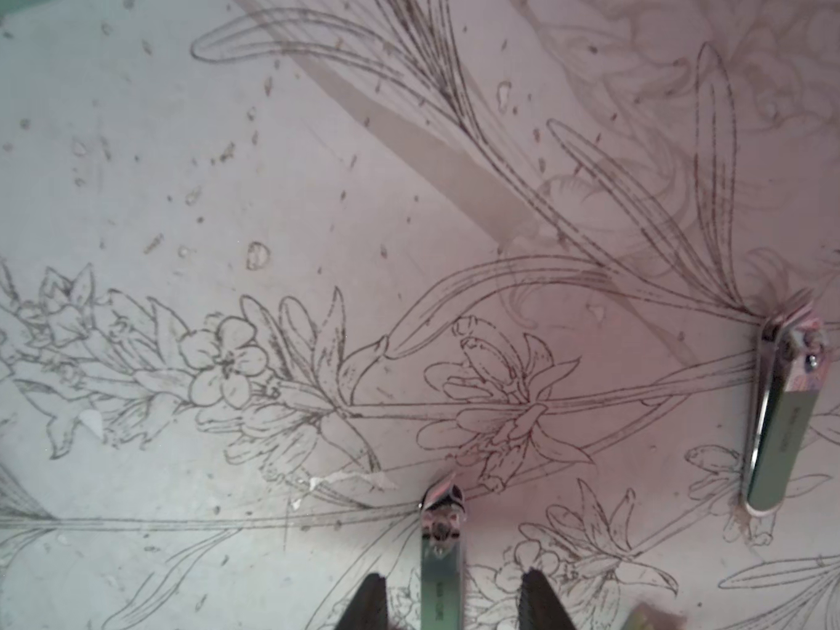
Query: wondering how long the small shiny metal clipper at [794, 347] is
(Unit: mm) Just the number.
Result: 60
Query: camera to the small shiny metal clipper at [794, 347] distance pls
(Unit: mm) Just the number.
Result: 106
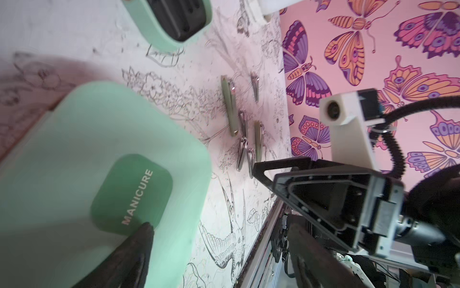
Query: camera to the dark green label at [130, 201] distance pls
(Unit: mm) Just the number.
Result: 94
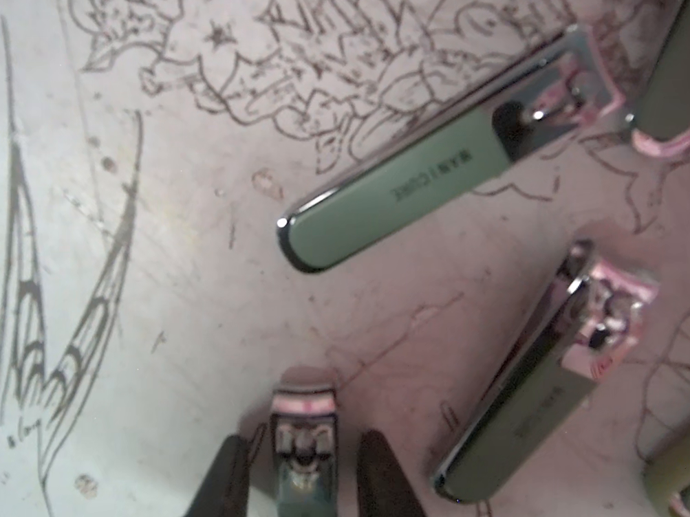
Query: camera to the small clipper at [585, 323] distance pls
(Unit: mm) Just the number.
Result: 74
